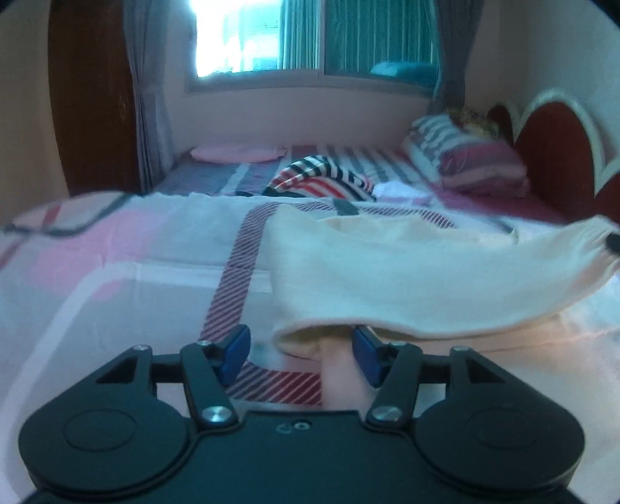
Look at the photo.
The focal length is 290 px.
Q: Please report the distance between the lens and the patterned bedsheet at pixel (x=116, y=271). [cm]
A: Roughly 23 cm from the viewpoint.
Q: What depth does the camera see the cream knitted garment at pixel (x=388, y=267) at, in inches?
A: Approximately 9 in.
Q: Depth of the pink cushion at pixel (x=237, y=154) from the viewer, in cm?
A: Around 142 cm.
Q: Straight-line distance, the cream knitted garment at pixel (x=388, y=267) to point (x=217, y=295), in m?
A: That's roughly 0.13 m.
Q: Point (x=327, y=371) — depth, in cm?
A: I'd say 16 cm.
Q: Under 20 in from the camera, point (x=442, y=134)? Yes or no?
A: No
